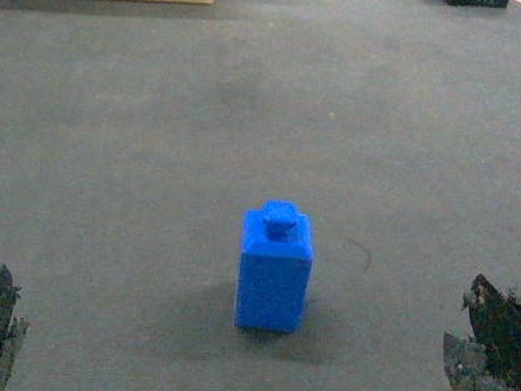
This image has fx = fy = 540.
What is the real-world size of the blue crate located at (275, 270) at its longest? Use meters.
0.092 m.
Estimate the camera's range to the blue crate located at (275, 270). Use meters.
0.350 m.
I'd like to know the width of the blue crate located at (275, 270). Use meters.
0.045 m.
